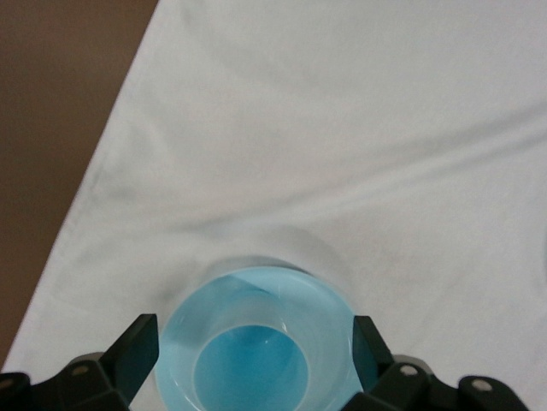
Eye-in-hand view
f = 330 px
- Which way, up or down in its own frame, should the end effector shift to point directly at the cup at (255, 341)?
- Move the gripper down.
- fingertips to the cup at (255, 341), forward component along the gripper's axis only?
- About 0.118 metres, forward only.
